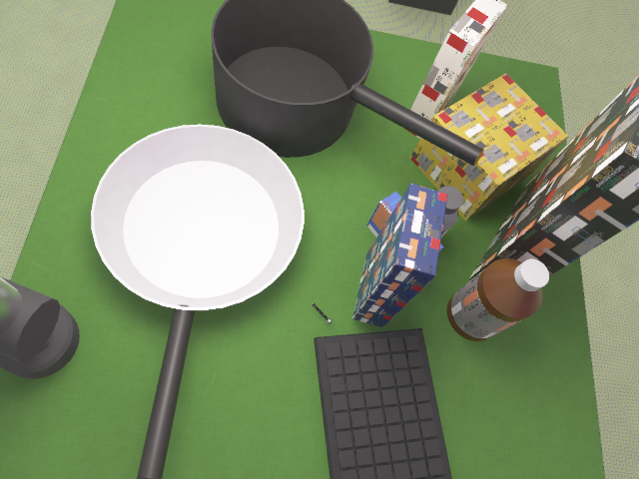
### The bottle at pixel column 497, row 298 or the pan at pixel column 194, row 238: which one is farther away from the camera? Use a full sentence.
Between the bottle at pixel column 497, row 298 and the pan at pixel column 194, row 238, the one lying at greater depth is the pan.

### How far does the spot at column 196, row 172 lie from the point of view of this shot? A rough figure will do. Use a full sentence.
Seen from the camera, the spot at column 196, row 172 lies at a depth of 67cm.

### Need the closer of the spot at column 416, row 288 and the spot at column 358, row 199 to the camera. Use a full sentence.
Between the spot at column 358, row 199 and the spot at column 416, row 288, the nearer to the camera turns out to be the spot at column 416, row 288.

### Any idea how far the box at pixel column 457, row 57 is from the spot at column 416, row 288? A rough figure will do. Use a full sentence.
Measured in 3D, the distance from the box at pixel column 457, row 57 to the spot at column 416, row 288 is 29cm.

### Please tell me the depth of the box at pixel column 457, row 57 as seen from the camera. A rough figure will do. Use a full sentence.
The estimated depth of the box at pixel column 457, row 57 from the camera is 62cm.

### Please tell me the depth of the spot at column 497, row 99 as seen from the camera. A rough figure will do. Use a full sentence.
Along the camera's viewing axis, the spot at column 497, row 99 is 68cm out.

### Depth reading at the spot at column 213, row 332? A rough figure will do. Use a full sentence.
The camera is separated from the spot at column 213, row 332 by 60cm.

